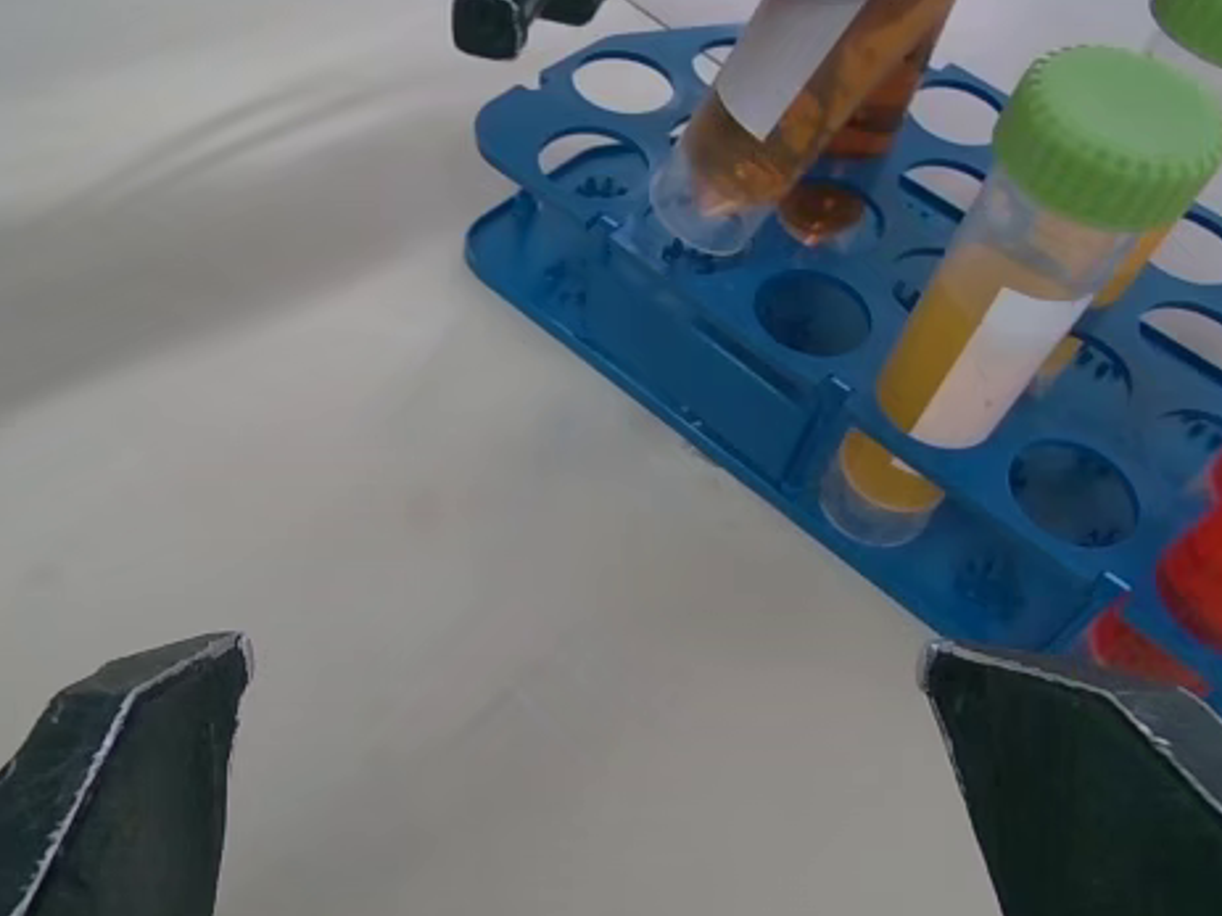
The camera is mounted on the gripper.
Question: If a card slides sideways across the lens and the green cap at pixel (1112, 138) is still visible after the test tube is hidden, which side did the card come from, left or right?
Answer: left

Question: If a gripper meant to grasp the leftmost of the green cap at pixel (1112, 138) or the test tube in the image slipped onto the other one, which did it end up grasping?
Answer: the green cap

